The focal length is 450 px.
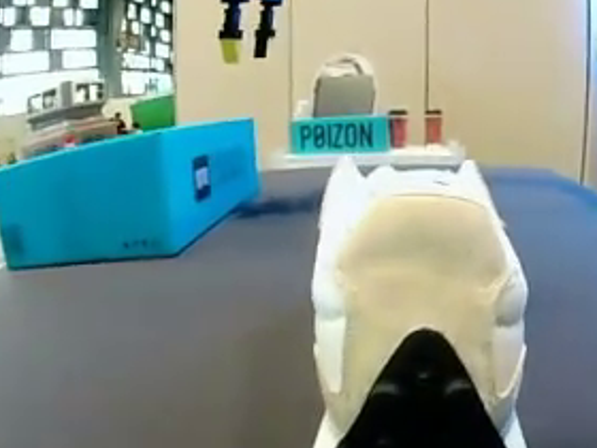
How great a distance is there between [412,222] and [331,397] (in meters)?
0.063

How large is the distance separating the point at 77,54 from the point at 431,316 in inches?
257.72

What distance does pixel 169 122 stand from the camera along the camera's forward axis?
13.975ft

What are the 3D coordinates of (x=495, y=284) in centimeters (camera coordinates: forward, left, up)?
(11.9, -5.6, -1.7)

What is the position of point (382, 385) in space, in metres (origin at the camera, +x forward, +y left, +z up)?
(0.118, -0.023, -0.045)

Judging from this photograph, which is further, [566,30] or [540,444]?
[566,30]

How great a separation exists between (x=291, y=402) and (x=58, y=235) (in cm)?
44.0

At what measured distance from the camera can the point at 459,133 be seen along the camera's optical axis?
214.9 cm

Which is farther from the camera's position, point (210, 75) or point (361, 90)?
point (210, 75)

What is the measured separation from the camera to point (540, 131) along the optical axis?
1958 mm

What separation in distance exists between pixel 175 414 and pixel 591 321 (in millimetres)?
285

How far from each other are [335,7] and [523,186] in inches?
76.87

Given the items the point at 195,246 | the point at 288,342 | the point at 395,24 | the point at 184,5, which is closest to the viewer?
the point at 288,342

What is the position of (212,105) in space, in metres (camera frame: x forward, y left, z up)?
(2.784, 0.570, 0.755)

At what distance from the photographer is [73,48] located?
5264 millimetres

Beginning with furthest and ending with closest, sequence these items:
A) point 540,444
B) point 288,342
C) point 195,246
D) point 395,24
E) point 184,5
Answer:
point 184,5 → point 395,24 → point 195,246 → point 288,342 → point 540,444

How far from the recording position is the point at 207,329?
32.2cm

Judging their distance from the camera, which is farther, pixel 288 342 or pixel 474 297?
pixel 288 342

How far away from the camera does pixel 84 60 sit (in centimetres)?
544.4

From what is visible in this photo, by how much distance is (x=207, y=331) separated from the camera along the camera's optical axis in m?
0.319

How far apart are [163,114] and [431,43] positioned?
293.6 cm

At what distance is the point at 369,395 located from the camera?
12.2 centimetres

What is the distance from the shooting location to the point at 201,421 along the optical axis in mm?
218
